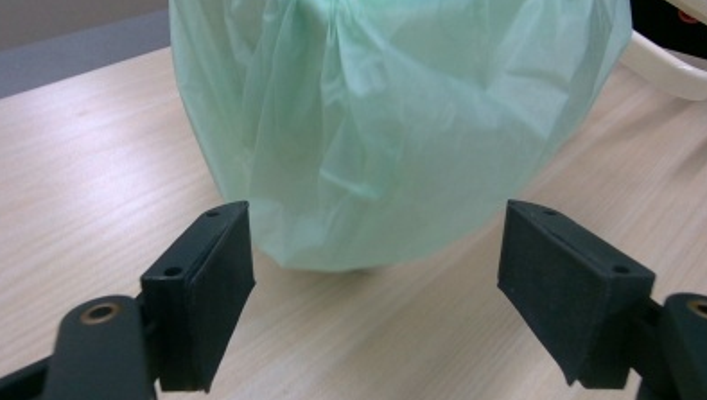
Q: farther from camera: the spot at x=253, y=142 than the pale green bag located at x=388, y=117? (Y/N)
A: Y
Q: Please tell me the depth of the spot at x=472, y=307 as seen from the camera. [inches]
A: Approximately 8.1in
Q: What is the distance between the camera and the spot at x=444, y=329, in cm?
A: Approximately 19.8cm
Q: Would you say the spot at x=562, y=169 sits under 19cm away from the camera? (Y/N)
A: N
